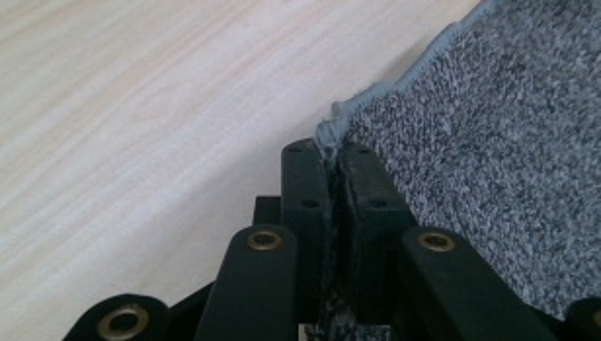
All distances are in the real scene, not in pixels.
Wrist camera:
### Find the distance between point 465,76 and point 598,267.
3.4 inches

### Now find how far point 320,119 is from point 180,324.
4.7 inches

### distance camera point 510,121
6.8 inches

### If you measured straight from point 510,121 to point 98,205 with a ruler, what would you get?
6.6 inches

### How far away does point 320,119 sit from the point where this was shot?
6.8 inches

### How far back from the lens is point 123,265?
6.2 inches

